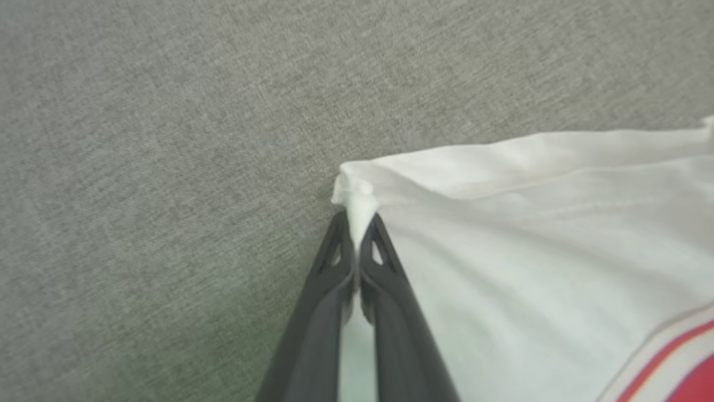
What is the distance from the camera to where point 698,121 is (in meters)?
0.115

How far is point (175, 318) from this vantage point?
0.099 m

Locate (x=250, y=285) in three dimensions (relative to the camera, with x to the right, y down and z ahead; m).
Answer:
(-0.032, 0.025, 0.101)

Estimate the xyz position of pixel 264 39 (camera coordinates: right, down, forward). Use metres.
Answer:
(-0.030, -0.052, 0.108)

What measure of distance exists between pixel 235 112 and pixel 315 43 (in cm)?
3.4

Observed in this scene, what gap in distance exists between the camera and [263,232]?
4.03 inches

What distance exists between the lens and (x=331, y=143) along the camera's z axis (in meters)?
0.106

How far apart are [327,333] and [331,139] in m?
0.060

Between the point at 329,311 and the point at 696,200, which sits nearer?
the point at 329,311

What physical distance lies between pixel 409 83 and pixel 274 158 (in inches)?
1.93

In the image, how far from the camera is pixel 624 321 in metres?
0.107

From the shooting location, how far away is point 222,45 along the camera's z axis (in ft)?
0.353

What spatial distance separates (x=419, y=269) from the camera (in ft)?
0.344

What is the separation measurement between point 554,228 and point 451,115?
0.048 m

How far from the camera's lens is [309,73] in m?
0.108

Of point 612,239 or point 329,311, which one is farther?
point 612,239

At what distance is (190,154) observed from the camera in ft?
0.339

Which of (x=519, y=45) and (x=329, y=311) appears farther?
(x=519, y=45)

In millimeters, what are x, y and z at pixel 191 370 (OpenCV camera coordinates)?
(-49, 50, 98)

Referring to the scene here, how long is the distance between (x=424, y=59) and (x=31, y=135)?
129mm

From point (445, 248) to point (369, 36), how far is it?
72 millimetres
